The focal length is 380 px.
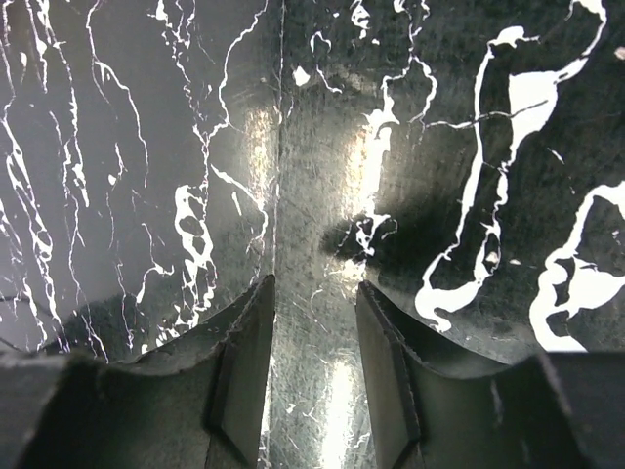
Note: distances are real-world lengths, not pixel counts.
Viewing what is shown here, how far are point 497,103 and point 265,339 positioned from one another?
107 mm

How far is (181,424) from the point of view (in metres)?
0.055

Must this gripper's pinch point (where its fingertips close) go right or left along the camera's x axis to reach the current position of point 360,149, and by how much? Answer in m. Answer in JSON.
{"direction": "right", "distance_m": 0.018}

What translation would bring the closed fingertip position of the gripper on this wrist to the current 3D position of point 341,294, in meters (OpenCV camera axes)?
(0.013, 0.005, 0.019)

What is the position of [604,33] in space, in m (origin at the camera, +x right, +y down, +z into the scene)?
(0.077, -0.055, 0.102)

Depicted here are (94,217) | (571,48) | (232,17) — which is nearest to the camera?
(571,48)

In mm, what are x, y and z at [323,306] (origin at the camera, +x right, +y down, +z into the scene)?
(3, 31, 175)

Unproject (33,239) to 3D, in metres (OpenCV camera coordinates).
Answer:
(-0.214, 0.001, 0.286)

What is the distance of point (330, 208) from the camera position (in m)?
0.157

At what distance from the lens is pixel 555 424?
3.2 centimetres

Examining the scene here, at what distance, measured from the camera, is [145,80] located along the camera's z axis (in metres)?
0.184

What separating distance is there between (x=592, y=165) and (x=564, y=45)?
0.035 metres

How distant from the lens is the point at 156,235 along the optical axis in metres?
0.215

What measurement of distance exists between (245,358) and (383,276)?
0.077m

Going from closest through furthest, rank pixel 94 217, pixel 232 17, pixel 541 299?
pixel 541 299 < pixel 232 17 < pixel 94 217

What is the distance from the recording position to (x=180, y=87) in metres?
0.175

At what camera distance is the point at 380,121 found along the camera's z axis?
0.137 m

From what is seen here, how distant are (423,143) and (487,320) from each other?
2.73 inches

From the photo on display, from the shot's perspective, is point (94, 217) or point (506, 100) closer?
point (506, 100)

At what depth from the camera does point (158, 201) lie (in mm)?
206

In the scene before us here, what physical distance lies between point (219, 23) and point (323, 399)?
0.178 metres

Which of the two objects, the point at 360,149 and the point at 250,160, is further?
the point at 250,160

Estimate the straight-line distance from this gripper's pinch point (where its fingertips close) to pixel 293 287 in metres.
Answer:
0.032

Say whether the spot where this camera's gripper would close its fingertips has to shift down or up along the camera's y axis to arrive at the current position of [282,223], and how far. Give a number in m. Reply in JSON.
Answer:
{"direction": "up", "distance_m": 0.026}

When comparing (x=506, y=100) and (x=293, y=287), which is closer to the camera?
(x=506, y=100)

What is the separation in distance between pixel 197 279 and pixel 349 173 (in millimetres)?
110

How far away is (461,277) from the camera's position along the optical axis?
140mm
